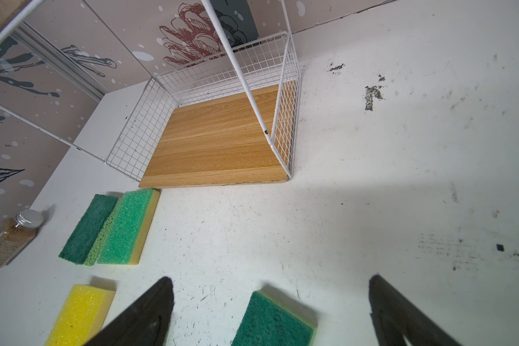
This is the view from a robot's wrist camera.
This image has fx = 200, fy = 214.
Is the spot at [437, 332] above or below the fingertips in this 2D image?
below

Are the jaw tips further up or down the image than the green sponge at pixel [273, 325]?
up

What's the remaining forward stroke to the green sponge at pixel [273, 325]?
4.9 cm

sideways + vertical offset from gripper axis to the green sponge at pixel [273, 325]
right 0.4 cm / down 12.7 cm

